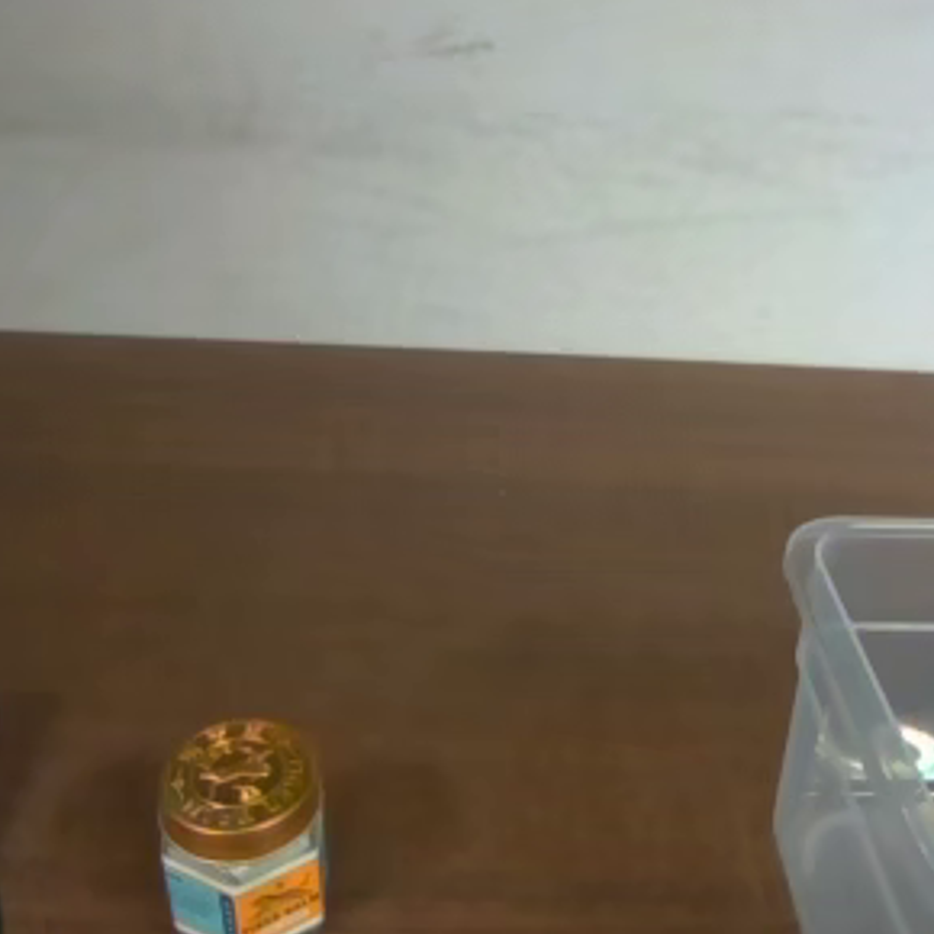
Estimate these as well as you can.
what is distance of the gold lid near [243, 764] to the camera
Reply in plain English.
The gold lid near [243, 764] is at a depth of 263 mm.
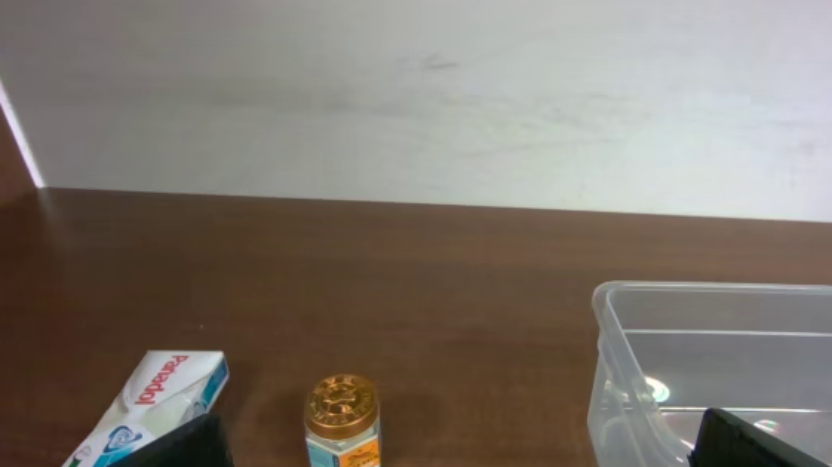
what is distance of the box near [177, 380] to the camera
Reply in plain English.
The box near [177, 380] is at a depth of 292 mm.
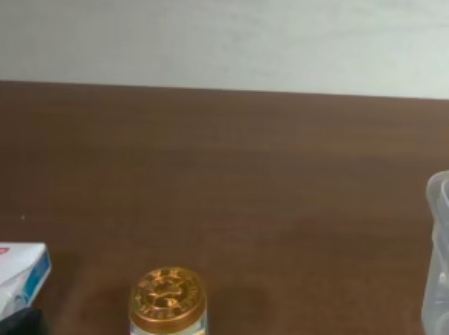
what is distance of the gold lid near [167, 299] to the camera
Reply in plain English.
The gold lid near [167, 299] is at a depth of 258 mm.
